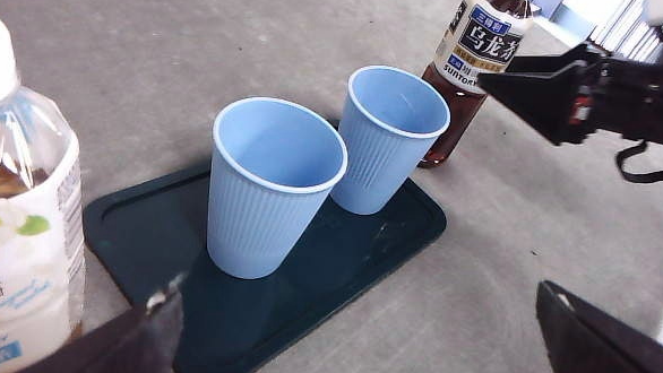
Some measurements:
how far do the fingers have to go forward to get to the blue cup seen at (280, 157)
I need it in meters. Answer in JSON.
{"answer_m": 0.251}
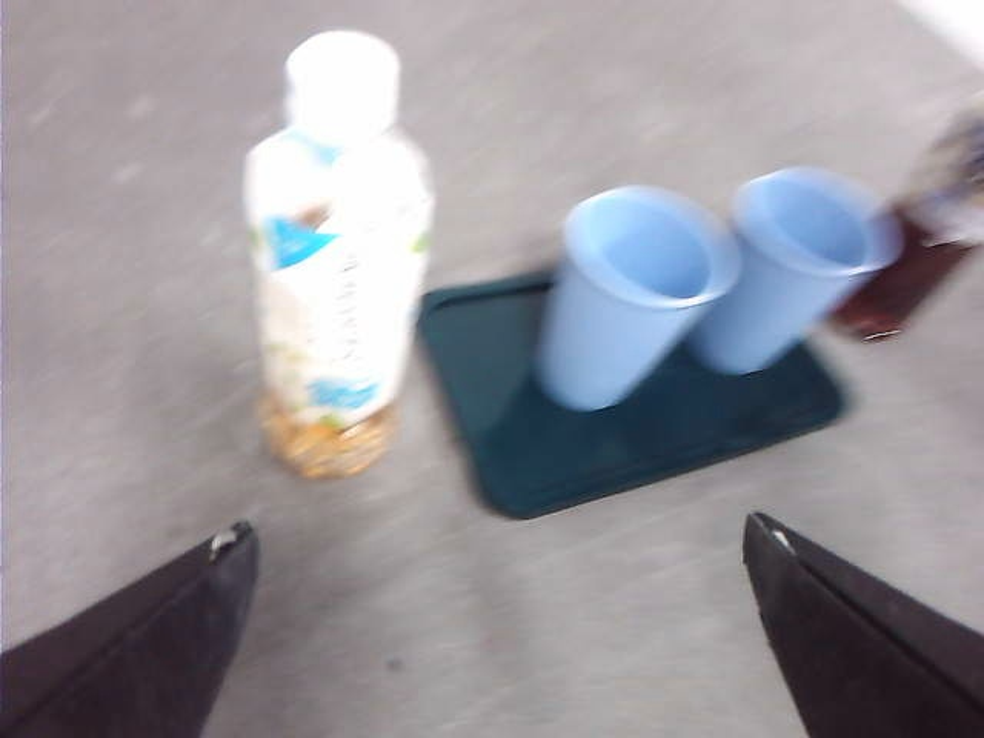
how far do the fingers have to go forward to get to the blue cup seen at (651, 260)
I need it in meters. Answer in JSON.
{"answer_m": 0.297}
